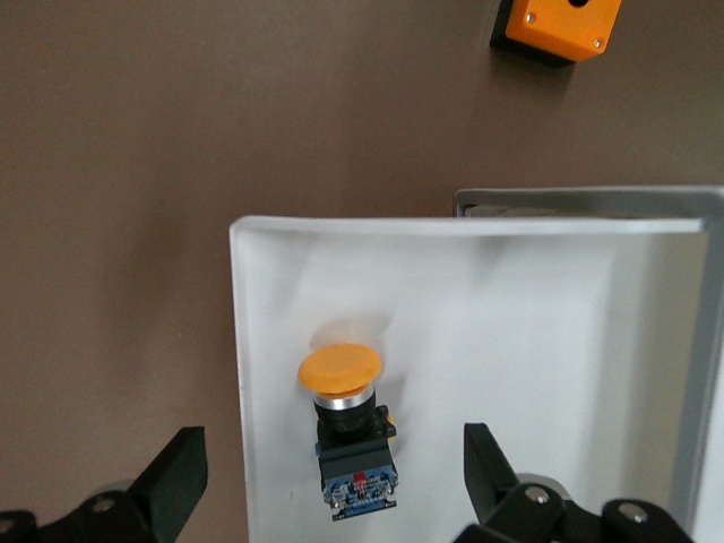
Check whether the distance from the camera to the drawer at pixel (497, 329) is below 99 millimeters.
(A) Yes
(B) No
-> (B) No
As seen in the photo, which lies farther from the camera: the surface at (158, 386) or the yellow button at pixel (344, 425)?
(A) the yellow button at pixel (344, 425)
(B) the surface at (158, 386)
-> (B) the surface at (158, 386)
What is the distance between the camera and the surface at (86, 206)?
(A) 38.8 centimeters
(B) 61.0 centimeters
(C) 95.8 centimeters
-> (A) 38.8 centimeters
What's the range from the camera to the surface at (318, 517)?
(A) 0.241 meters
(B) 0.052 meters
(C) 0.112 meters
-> (A) 0.241 meters
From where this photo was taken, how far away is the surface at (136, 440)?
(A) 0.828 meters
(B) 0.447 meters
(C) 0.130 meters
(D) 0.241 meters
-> (B) 0.447 meters
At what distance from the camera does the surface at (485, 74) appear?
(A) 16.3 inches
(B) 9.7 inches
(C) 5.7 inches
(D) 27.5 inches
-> (A) 16.3 inches
